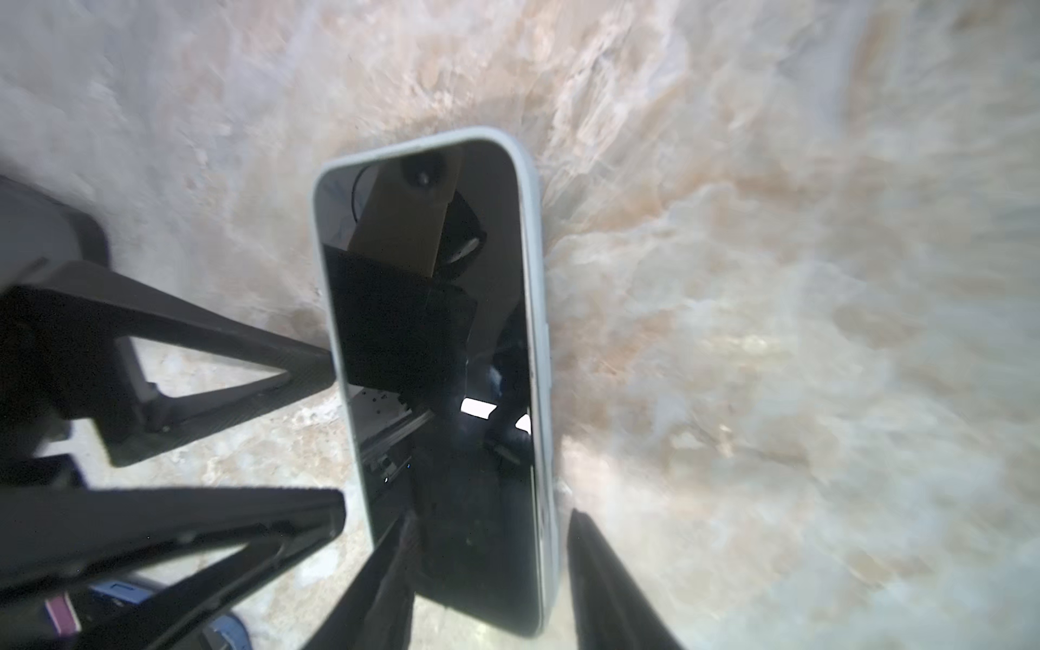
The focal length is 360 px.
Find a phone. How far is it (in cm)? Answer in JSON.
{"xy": [428, 215], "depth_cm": 10.2}
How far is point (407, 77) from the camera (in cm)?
10.8
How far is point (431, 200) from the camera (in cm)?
10.0
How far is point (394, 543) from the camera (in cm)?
8.1
